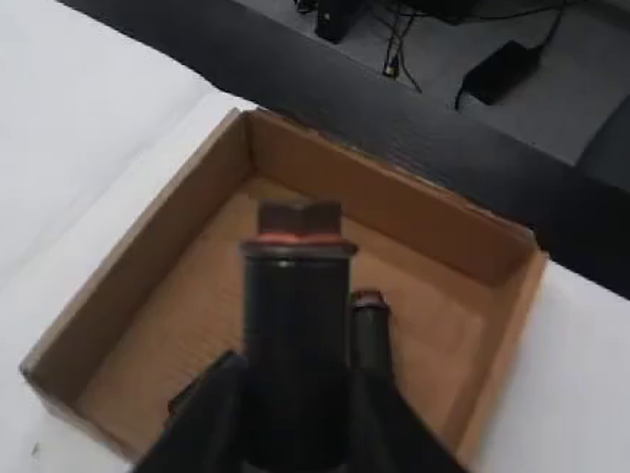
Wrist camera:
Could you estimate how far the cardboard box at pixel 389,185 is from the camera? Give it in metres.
0.324 metres

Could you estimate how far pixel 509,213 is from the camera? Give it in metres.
0.365 metres

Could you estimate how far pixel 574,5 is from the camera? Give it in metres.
1.577 metres

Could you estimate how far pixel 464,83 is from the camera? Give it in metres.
1.403 metres

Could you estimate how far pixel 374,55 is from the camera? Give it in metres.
1.449 metres

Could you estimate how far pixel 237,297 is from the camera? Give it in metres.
0.323 metres

